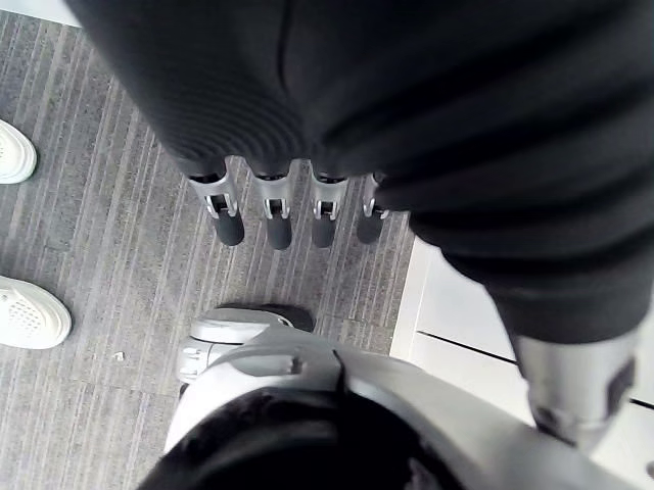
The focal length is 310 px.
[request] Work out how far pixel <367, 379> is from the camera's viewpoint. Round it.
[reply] 8 cm.
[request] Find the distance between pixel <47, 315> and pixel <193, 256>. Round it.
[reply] 23 cm.
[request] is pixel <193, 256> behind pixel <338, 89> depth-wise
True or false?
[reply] True.
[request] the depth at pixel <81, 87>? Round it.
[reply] 54 cm.
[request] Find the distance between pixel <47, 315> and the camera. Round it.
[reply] 48 cm.
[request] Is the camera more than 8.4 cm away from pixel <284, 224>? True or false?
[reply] True.
